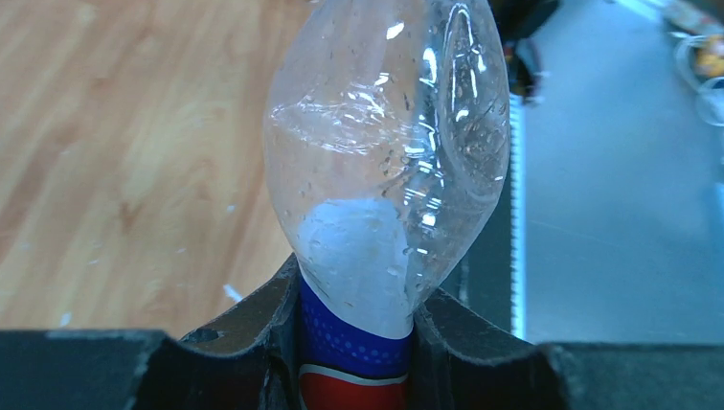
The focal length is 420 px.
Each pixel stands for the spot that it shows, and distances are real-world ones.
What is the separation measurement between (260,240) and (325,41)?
0.253m

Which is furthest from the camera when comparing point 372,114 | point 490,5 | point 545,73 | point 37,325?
point 545,73

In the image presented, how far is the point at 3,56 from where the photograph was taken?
294mm

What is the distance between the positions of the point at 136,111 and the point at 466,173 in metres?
0.314

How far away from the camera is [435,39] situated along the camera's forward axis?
0.075m

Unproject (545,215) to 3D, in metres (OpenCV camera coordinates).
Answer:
(0.191, 0.011, 0.432)

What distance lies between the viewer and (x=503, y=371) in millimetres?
39

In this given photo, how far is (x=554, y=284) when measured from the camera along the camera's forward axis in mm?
404

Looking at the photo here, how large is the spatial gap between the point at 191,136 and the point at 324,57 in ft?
0.915

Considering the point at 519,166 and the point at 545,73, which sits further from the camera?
the point at 545,73

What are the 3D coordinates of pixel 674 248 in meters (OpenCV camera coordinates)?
(0.372, 0.052, 0.492)

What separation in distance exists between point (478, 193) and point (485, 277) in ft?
1.040

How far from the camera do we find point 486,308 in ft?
1.198

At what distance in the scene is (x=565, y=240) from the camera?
0.431 m

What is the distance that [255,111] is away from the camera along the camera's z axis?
1.159 ft

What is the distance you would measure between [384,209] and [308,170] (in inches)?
0.60

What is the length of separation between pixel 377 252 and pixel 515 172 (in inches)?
15.81

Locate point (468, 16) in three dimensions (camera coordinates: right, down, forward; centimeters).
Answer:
(2.1, -3.7, 8.0)

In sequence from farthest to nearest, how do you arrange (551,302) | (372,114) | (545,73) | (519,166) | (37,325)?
(545,73)
(519,166)
(551,302)
(37,325)
(372,114)

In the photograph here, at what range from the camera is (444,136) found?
0.241 feet

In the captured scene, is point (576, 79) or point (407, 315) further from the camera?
point (576, 79)

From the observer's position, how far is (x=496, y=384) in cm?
4.1
